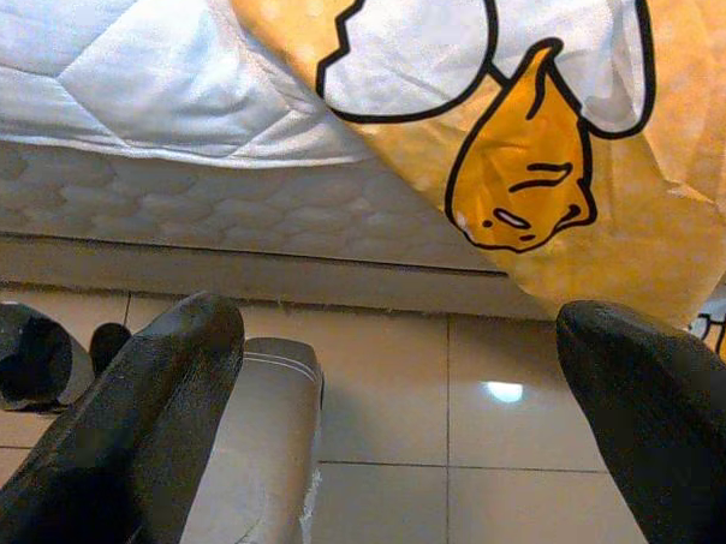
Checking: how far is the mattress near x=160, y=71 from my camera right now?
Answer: The camera is 319 mm from the mattress near x=160, y=71.
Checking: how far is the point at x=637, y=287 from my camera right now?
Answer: The camera is 425 mm from the point at x=637, y=287.
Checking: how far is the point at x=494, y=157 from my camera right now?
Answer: The camera is 353 mm from the point at x=494, y=157.
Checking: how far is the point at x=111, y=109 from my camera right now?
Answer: The camera is 331 mm from the point at x=111, y=109.
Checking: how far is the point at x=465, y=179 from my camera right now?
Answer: The camera is 366 mm from the point at x=465, y=179.
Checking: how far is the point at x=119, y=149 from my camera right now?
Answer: The camera is 355 mm from the point at x=119, y=149.
